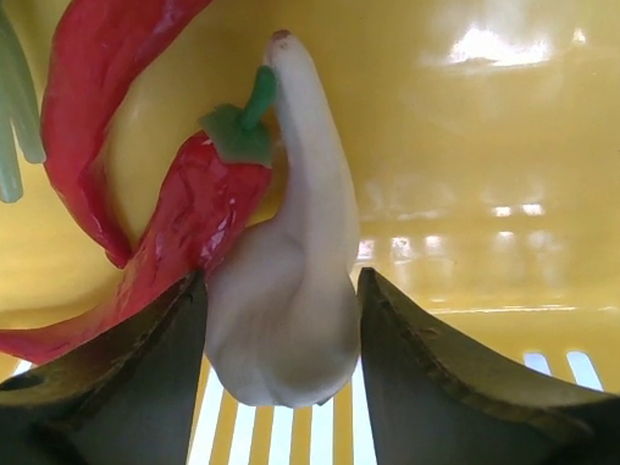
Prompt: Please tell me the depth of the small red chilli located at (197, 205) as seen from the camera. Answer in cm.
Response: Estimated at 12.9 centimetres.

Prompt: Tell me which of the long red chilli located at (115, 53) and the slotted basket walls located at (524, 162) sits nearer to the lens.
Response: The long red chilli sits closer.

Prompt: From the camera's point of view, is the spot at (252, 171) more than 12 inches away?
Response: No.

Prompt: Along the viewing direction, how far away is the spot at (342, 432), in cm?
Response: Around 17.5 centimetres.

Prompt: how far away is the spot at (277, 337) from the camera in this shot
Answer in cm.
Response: Around 13.8 centimetres.

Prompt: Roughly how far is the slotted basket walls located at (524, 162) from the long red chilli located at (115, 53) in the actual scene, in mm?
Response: Approximately 110 millimetres.

